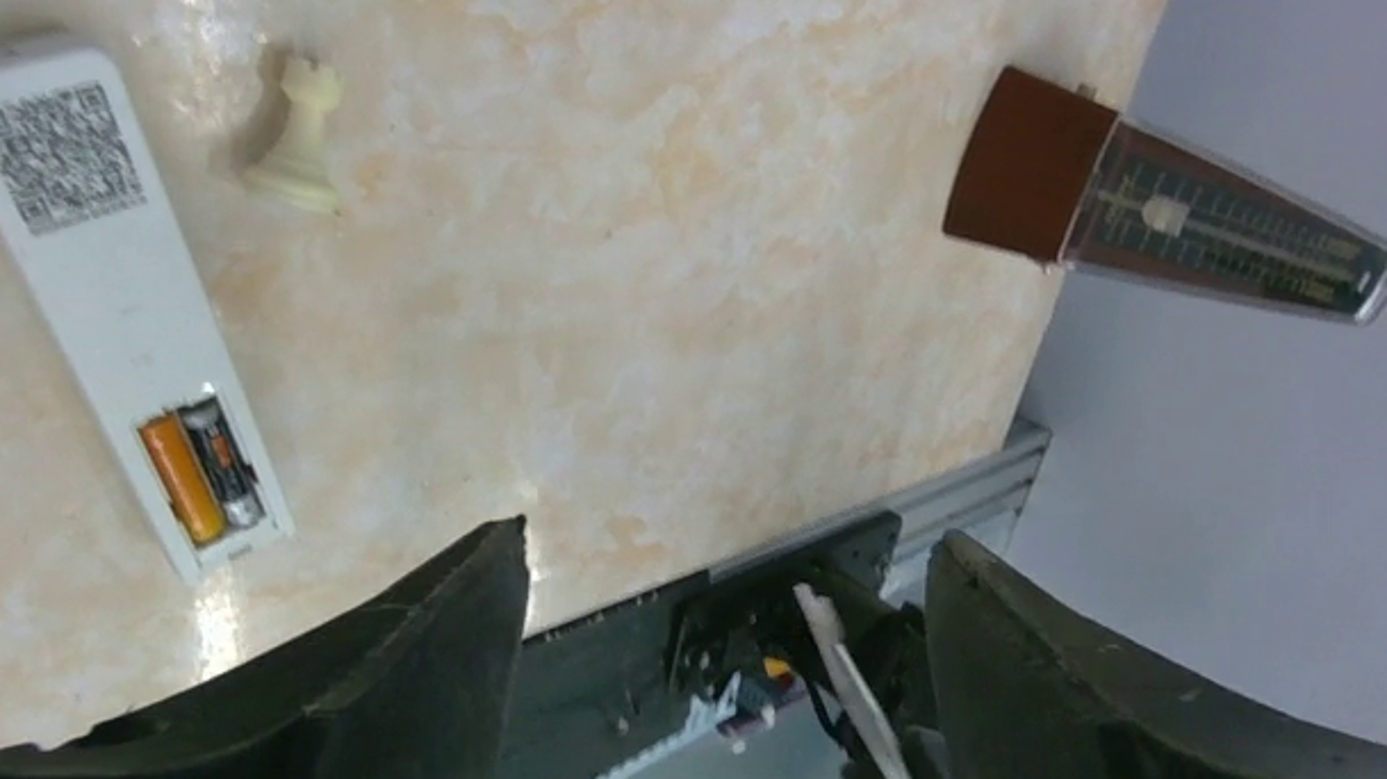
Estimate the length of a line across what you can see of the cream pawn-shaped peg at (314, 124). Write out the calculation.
Real span ≈ 3.6 cm
Edge pixels: (287, 200), (334, 71)
Span in the image = √((334 - 287)² + (200 - 71)²) = 137 px
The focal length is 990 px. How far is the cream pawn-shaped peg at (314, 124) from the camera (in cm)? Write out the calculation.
Distance = focal length × real span / span in the image = 990 × 3.6 / 137 = 26.0 cm
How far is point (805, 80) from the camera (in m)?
0.41
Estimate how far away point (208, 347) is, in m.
0.26
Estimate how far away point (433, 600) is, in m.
0.11
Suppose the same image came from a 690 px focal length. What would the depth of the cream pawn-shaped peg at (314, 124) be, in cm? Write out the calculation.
Distance = focal length × real span / span in the image = 690 × 3.6 / 137 = 18.1 cm
